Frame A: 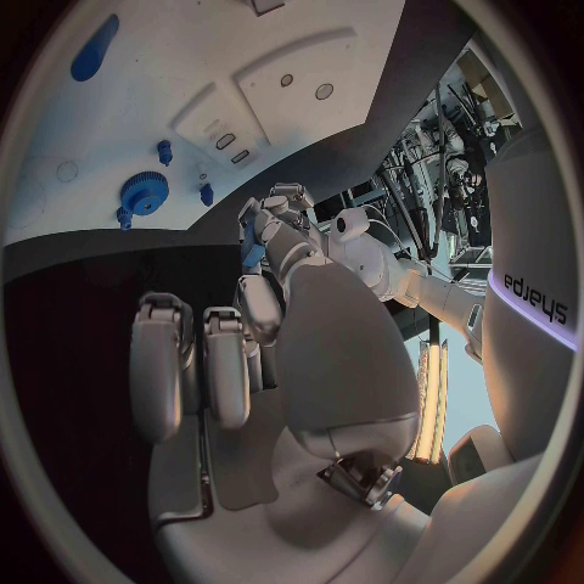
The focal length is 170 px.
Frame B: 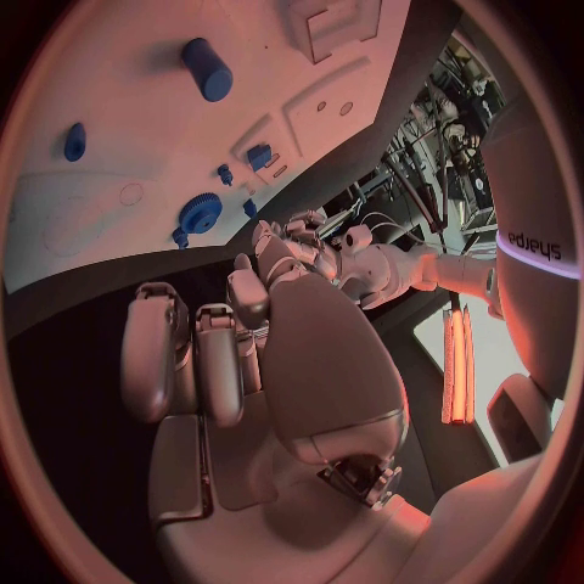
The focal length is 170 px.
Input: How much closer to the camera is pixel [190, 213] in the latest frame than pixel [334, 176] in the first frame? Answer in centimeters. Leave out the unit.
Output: 24.9
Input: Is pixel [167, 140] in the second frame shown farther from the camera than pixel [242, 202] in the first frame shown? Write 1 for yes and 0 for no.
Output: 0
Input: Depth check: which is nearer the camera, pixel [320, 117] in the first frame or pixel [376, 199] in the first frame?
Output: pixel [320, 117] in the first frame
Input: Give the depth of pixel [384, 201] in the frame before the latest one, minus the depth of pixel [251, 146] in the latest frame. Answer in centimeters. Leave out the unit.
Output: 103.4
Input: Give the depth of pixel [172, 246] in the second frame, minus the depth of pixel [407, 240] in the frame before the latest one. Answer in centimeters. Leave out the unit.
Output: -98.2
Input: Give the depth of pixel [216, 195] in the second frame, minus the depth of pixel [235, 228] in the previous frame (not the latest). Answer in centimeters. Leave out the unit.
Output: -29.8
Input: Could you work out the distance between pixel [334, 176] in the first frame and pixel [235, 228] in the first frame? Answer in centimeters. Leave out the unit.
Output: 32.7
